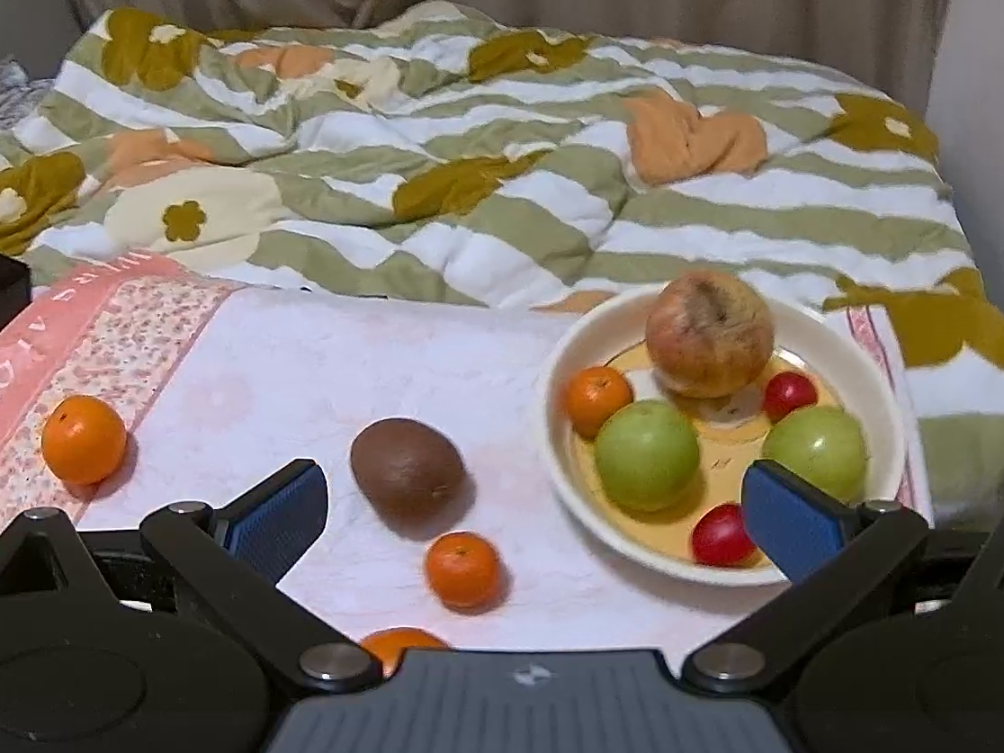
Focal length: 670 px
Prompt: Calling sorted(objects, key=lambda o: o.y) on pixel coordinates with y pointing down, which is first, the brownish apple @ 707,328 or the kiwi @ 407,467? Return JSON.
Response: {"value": "the brownish apple"}

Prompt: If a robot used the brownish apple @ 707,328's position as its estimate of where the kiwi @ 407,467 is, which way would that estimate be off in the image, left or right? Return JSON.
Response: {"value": "right"}

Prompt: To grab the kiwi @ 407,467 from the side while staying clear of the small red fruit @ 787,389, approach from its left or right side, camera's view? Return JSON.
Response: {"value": "left"}

